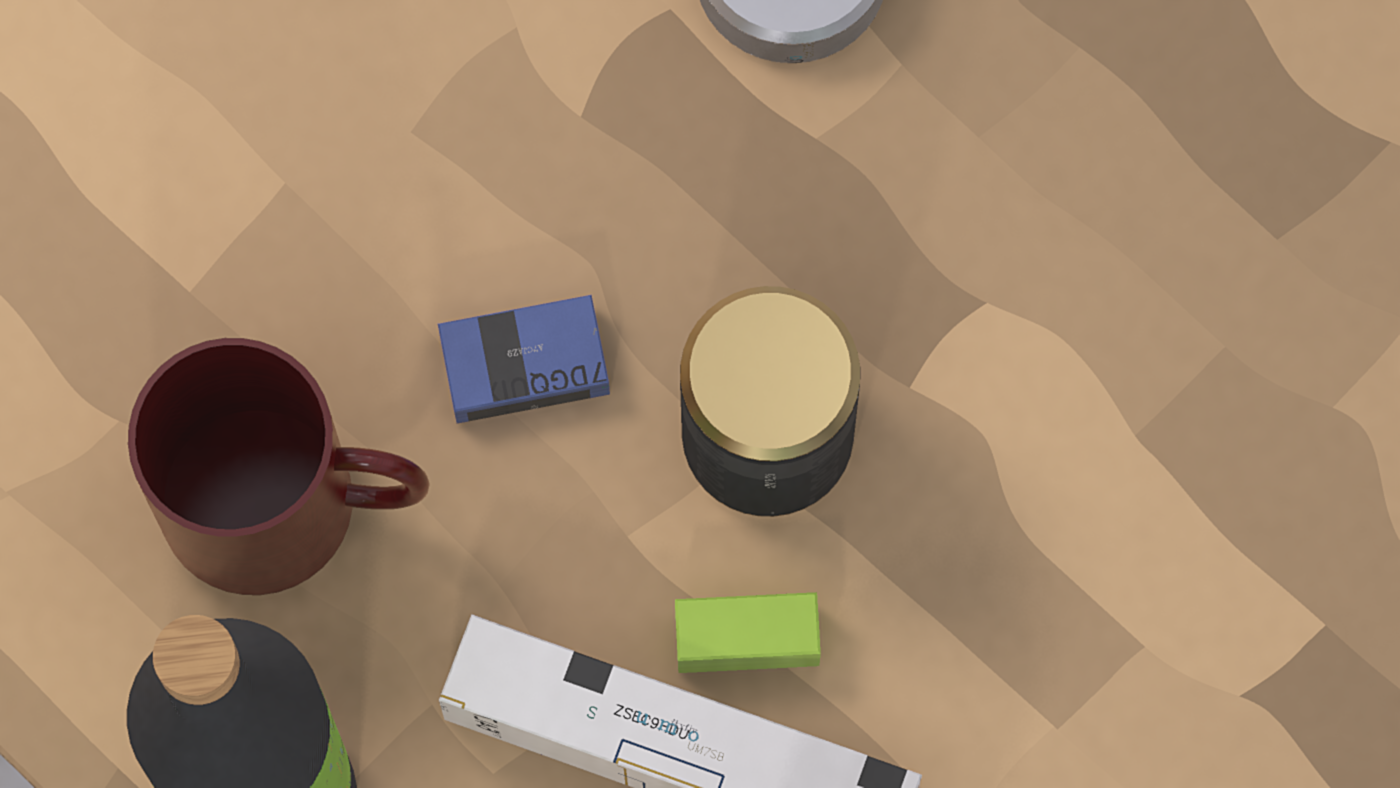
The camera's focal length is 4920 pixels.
I want to know how far the block at (x=747, y=632) is from the mug at (x=250, y=465). Report lengths in m. Tell me briefly.
They're about 0.2 m apart.
Estimate how far the bottle at (x=232, y=711) lies from the can at (x=769, y=400) in the physical scene. Report lengths in m. Tell me briefly.
Somewhere around 0.3 m.
Check whether the block at (x=747, y=632) measures more than 0.056 m from side to side. True or false?
false
